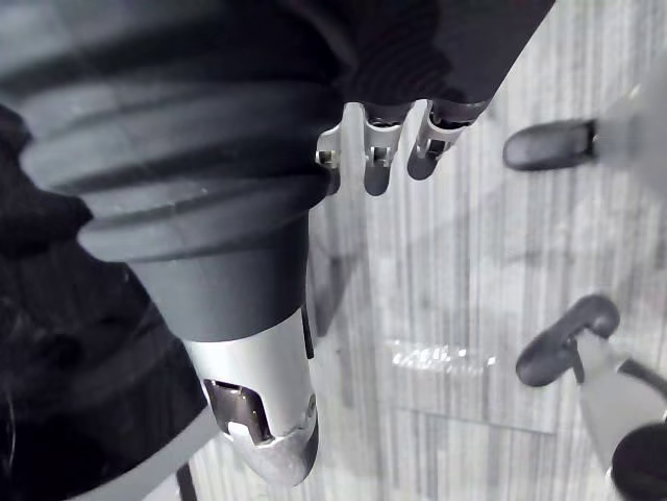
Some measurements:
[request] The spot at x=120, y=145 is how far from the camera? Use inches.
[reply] Estimated at 1.8 in.
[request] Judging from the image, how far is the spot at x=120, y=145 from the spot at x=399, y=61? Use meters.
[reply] They're about 0.057 m apart.
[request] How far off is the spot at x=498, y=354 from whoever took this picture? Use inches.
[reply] Roughly 22.1 in from the viewpoint.
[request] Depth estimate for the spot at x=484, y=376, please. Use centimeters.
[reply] Close to 57.6 cm.
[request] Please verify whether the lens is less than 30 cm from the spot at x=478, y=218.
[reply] no
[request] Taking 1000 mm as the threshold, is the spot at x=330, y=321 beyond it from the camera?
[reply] no
